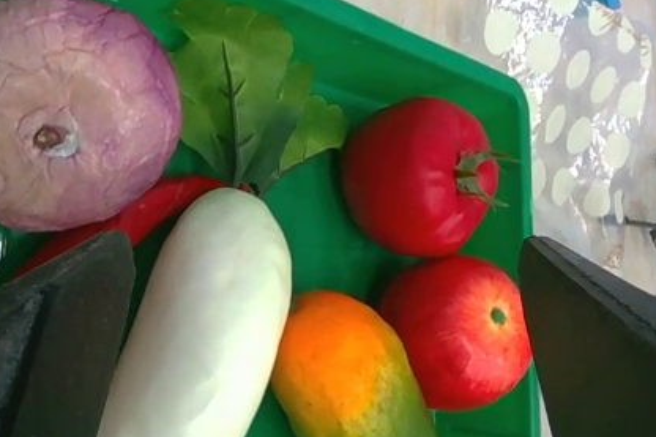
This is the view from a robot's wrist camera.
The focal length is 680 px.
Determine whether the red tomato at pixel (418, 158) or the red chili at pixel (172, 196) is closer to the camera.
red chili
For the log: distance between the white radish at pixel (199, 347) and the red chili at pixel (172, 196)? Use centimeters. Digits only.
6.1
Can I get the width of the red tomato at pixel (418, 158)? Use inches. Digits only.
3.1
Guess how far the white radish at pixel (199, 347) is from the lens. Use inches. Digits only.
8.9
